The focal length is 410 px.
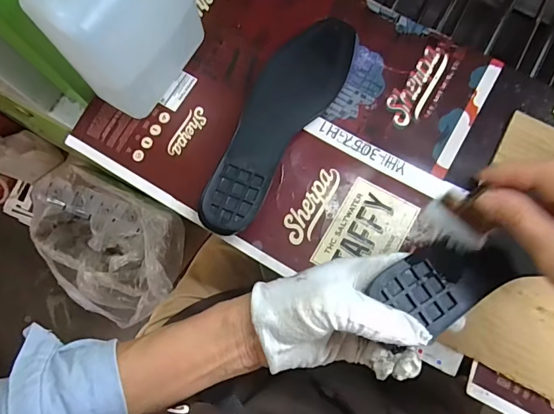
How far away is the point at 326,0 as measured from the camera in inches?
19.13

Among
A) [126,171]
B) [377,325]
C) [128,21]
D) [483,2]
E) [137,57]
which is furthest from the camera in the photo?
[483,2]

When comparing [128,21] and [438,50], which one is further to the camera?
[438,50]

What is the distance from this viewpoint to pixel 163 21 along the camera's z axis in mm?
361

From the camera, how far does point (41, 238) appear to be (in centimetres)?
100.1

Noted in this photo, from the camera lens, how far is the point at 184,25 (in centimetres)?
39.9

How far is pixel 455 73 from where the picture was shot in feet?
1.511

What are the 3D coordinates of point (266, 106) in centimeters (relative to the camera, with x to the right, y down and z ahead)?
(-1.1, -10.4, 42.2)

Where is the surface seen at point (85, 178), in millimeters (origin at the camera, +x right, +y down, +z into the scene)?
(-474, -70, 1011)

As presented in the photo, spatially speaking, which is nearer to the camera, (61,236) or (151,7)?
(151,7)

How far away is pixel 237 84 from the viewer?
0.462 metres

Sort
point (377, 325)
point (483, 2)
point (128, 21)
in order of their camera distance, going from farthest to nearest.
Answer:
point (483, 2), point (128, 21), point (377, 325)

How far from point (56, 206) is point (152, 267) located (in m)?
0.293

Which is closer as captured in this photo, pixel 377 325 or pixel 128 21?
pixel 377 325

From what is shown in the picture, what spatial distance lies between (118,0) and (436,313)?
1.085 feet

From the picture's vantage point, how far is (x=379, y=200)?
430 mm

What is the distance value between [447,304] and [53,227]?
1.010 meters

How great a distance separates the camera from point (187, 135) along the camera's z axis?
17.67 inches

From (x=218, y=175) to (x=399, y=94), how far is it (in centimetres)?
22.5

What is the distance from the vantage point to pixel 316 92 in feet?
1.414

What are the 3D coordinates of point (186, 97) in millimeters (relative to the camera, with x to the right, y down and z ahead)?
(-102, -124, 462)

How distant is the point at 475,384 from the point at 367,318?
0.209m

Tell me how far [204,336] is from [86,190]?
85.0 cm
